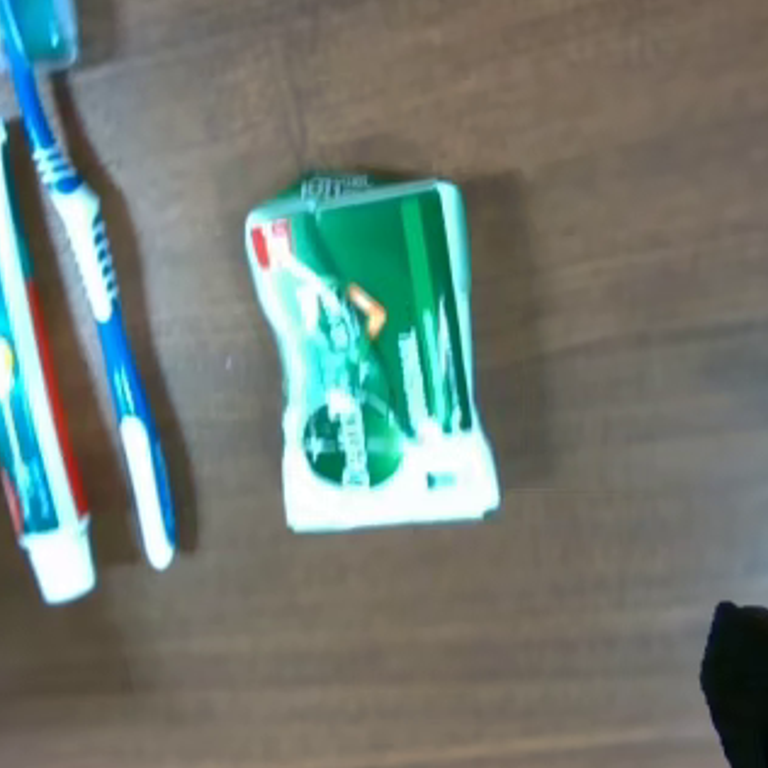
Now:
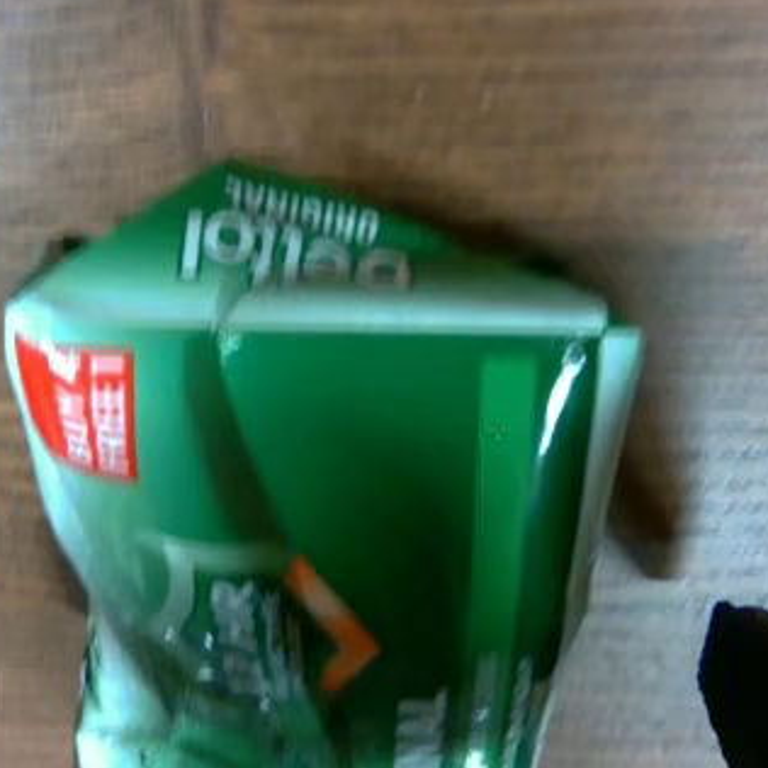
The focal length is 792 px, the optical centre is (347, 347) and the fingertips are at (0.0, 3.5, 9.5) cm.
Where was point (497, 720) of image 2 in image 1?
[436, 337]
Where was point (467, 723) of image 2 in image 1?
[425, 340]
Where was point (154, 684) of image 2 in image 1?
[309, 358]
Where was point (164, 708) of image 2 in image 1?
[314, 369]
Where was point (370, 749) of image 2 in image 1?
[391, 360]
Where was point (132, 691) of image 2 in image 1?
[302, 370]
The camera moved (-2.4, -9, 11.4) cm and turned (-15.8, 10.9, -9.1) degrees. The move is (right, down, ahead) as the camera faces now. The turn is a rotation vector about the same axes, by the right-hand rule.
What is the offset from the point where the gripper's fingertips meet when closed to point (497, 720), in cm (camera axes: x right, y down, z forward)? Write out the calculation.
In image 1: (436, 337)
Lens distortion: small
With the camera's turn undone = (436, 337) rotated by (15.8, -10.9, 9.1) degrees = (303, 116)
Disparity in y = 116 - 720 = -604 px
Pixels from centre = 116 - 347 = -231 px
Depth = (focal length * move down - pixels from centre * move ahead) / disparity = (792 * (-9) - (-231) * 11.4) / (-604) = (-7128 - (-2633.4)) / (-604) = -4494.6 / (-604) = 7.4 cm
Right of the camera = (x - centre x) * depth / focal length = (497 - 347) * 7.4 / 792 = 1.4 cm
Down from the camera = (y - centre y) * depth / focal length = (720 - 347) * 7.4 / 792 = 3.5 cm
From the fingertips = (right, down, depth) - fingertips = (1.4, 3.5, 7.4) - (0.0, 3.5, 9.5) = (1.4, 0.0, -2.1) cm
Between the fingers? yes
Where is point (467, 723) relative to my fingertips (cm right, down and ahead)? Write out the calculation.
In image 1: (425, 340)
Lens distortion: small
With the camera's turn undone = (425, 340) rotated by (15.8, -10.9, 9.1) degrees = (292, 117)
Disparity in y = 117 - 723 = -606 px
Pixels from centre = 117 - 347 = -230 px
Depth = (focal length * move down - pixels from centre * move ahead) / disparity = (792 * (-9) - (-230) * 11.4) / (-606) = (-7128 - (-2622)) / (-606) = -4506 / (-606) = 7.4 cm
Right of the camera = (x - centre x) * depth / focal length = (467 - 347) * 7.4 / 792 = 1.1 cm
Down from the camera = (y - centre y) * depth / focal length = (723 - 347) * 7.4 / 792 = 3.5 cm
From the fingertips = (right, down, depth) - fingertips = (1.1, 3.5, 7.4) - (0.0, 3.5, 9.5) = (1.1, 0.0, -2.1) cm
Between the fingers? yes
